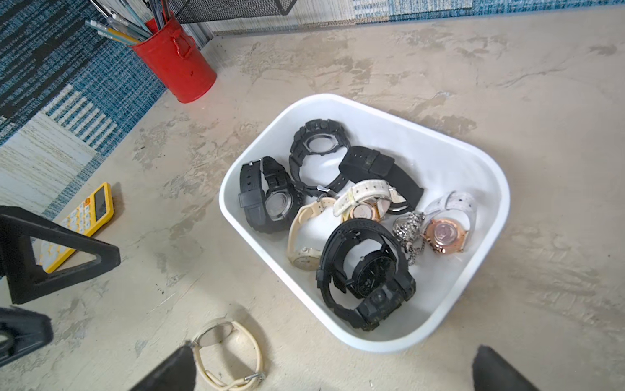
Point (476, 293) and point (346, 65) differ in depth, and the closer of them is point (476, 293).
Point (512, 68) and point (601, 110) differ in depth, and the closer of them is point (601, 110).
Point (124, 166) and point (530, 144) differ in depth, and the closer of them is point (530, 144).
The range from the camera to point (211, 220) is 39 centimetres.
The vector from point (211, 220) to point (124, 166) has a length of 28 centimetres.
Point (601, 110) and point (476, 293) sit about 21 centimetres from each other.
